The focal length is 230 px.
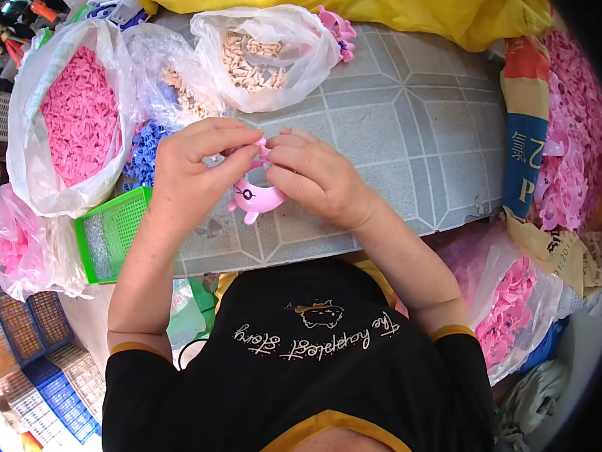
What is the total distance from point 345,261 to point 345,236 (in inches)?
4.09

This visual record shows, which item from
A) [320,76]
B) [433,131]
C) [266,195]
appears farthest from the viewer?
[433,131]

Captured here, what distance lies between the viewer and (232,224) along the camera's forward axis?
1.105 feet

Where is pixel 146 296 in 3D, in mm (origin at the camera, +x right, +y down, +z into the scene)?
(-172, 83, 211)

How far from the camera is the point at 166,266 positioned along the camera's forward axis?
0.210 metres

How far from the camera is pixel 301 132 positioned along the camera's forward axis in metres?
0.224

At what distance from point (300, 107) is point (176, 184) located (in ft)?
0.763

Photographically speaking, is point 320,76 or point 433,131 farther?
point 433,131

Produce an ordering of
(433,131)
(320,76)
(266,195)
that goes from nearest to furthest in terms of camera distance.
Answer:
(266,195) → (320,76) → (433,131)

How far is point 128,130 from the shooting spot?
27.7cm

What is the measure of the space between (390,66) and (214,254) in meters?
0.428

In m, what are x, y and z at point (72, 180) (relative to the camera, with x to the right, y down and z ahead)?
(-0.455, -0.092, 0.284)

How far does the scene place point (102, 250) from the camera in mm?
340

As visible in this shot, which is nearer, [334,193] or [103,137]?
[334,193]

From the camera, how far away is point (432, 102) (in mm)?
300

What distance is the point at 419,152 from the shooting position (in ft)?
1.021

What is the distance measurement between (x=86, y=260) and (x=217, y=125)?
1.461 feet

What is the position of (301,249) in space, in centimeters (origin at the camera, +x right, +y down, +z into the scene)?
(0.1, 3.5, 33.6)

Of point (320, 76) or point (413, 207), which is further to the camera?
point (413, 207)

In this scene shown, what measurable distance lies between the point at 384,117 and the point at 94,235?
1.937ft

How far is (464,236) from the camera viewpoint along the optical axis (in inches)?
18.22

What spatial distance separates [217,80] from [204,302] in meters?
0.465

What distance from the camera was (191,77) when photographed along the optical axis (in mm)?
254
